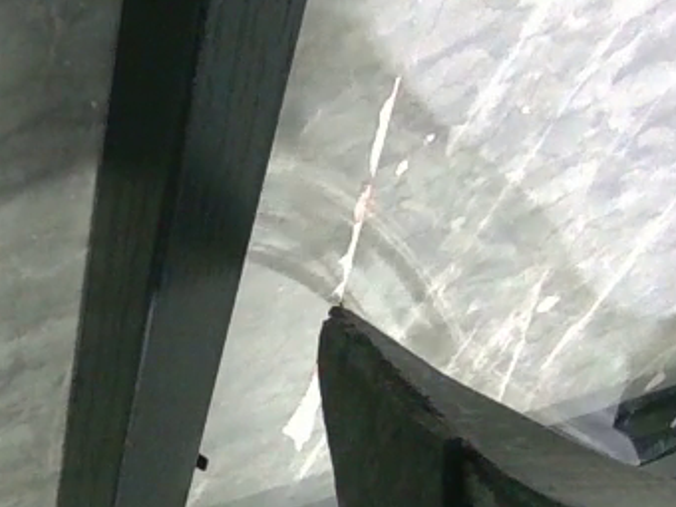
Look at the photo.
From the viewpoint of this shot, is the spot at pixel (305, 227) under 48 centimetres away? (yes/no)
Yes.
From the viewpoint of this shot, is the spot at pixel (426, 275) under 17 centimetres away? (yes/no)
No.
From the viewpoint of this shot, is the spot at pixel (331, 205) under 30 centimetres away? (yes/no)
Yes.
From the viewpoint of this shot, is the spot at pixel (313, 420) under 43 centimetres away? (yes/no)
Yes.
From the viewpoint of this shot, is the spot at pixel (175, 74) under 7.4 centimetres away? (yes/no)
No.
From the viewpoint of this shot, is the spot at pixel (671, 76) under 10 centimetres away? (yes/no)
No.
